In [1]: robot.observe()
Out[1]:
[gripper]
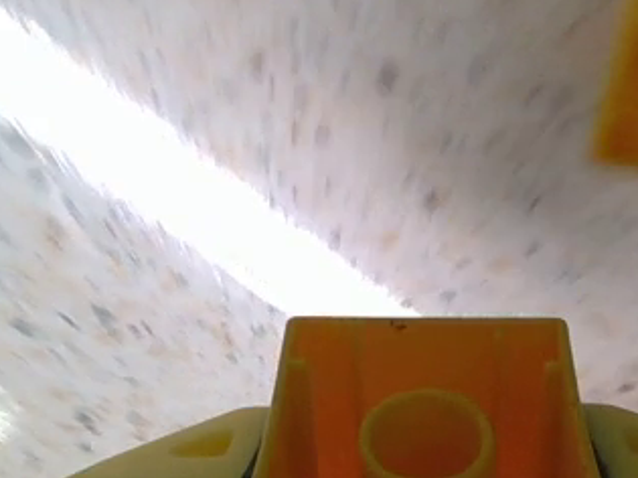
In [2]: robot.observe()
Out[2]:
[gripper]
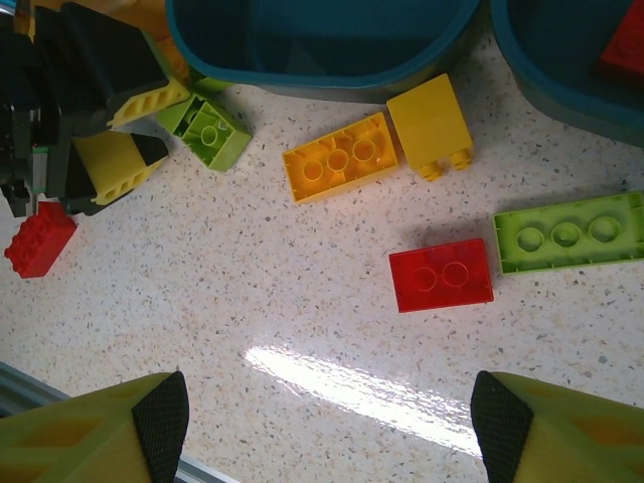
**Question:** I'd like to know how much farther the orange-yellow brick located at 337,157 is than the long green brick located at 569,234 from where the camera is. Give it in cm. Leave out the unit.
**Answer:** 3.3

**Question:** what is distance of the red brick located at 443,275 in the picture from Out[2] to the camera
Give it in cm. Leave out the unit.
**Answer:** 20.1

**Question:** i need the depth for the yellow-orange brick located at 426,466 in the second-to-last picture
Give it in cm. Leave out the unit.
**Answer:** 8.1

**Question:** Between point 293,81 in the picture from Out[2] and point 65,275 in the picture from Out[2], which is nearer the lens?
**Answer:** point 293,81 in the picture from Out[2]

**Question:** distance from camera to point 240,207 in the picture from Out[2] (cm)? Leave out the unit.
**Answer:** 27.2

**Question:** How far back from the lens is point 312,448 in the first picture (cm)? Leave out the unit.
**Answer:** 8.5

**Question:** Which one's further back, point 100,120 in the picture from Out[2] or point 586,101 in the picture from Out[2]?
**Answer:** point 100,120 in the picture from Out[2]

